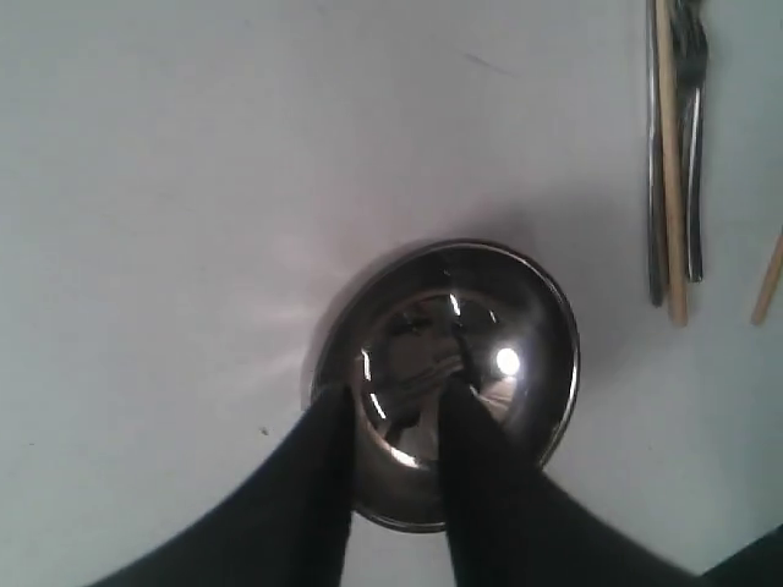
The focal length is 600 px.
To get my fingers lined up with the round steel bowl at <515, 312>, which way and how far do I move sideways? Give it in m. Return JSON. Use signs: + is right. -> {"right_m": 0.056}
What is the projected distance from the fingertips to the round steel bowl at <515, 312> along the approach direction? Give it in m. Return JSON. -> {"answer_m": 0.150}
